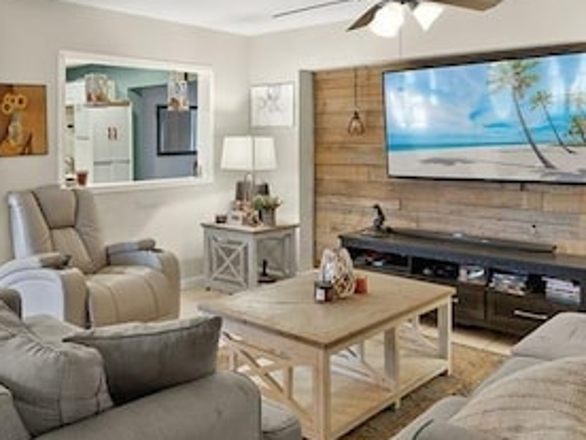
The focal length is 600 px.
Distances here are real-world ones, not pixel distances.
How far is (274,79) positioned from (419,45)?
144cm

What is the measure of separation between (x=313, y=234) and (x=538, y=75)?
2.34 metres

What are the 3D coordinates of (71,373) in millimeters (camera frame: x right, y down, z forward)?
(-543, 372, 1430)

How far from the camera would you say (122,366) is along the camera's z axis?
5.36 feet

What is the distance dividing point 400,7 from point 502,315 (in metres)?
2.33

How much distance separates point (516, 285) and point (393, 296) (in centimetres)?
131

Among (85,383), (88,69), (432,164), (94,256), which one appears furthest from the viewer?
(88,69)

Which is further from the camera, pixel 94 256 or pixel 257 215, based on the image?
pixel 257 215

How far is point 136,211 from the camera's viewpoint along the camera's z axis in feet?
16.7

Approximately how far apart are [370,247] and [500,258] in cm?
91

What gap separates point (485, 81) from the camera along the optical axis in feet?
15.6

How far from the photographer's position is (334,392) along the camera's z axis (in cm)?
328

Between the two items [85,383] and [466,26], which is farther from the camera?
[466,26]

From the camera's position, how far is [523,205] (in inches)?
192

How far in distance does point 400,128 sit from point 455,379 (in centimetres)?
216

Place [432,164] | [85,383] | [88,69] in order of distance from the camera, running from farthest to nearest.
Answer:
[88,69], [432,164], [85,383]

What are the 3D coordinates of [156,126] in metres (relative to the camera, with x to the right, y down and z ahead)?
(-1.61, -1.09, 6.80)

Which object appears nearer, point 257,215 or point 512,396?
point 512,396

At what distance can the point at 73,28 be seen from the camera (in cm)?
427

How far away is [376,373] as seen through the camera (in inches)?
131

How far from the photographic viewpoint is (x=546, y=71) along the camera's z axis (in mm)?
4533

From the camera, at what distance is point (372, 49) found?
17.0ft

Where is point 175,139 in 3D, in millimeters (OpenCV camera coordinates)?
(-1312, -892, 6459)
